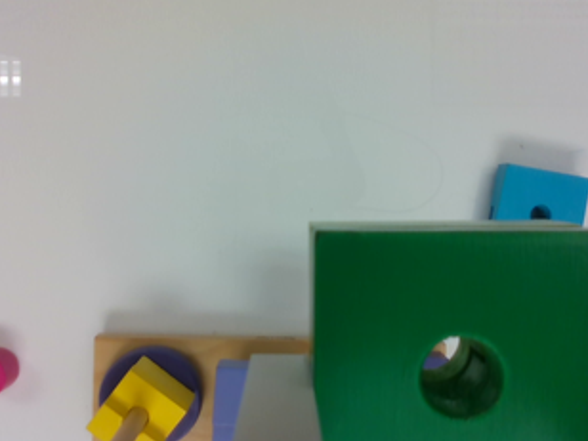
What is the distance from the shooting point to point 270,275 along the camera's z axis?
484 mm

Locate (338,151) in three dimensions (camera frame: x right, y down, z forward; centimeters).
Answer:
(3.7, -5.7, 48.3)

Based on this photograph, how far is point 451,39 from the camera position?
1.569ft

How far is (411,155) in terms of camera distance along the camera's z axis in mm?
484

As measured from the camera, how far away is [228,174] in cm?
48.1

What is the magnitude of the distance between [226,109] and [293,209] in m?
0.098

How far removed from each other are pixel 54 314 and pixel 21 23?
0.767ft

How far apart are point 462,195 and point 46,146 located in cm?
34.1

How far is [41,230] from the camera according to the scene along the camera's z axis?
47.8cm

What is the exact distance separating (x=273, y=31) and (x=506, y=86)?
0.642ft

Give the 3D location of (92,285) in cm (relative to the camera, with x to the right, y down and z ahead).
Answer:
(-16.4, 5.3, 48.0)

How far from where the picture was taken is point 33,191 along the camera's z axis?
0.476 m

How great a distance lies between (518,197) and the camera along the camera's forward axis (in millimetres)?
462

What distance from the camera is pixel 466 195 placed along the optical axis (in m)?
0.486

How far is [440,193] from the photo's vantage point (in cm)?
48.6

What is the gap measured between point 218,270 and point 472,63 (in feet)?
0.879

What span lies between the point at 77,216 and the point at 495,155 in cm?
34.6

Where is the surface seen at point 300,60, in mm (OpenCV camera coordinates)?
(5, -130, 477)
